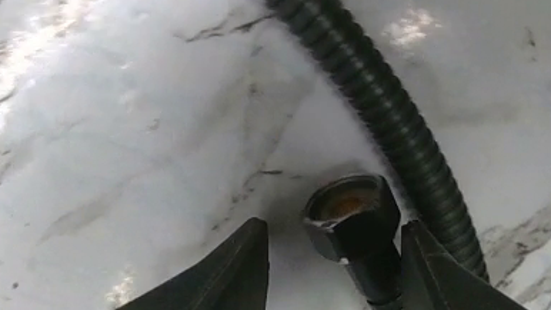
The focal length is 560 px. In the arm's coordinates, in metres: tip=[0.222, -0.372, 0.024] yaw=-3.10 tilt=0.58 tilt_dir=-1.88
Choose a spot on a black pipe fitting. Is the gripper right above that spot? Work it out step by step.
Black pipe fitting: at (350, 217)
Going straight down, the gripper lands at: (335, 230)
Offset right in the image ≈ 0.001 m
Offset up in the image ≈ 0.010 m
Image right, in the arm's axes = (cos(yaw), sin(yaw)) = (cos(-3.10), sin(-3.10)) = (-0.999, -0.042)
Image up, in the arm's axes = (-sin(yaw), cos(yaw)) = (0.042, -0.999)
Move = offset right × image right + offset up × image up = 0.001 × (-0.999, -0.042) + 0.010 × (0.042, -0.999) = (-0.001, -0.010) m
Goal = tip + move = (0.222, -0.372) + (-0.001, -0.010) = (0.221, -0.382) m
Length of the move = √((-0.001)² + (-0.010)²) = 0.010 m
Lined up (within 0.02 m)? 0.010 < 0.02, so yes
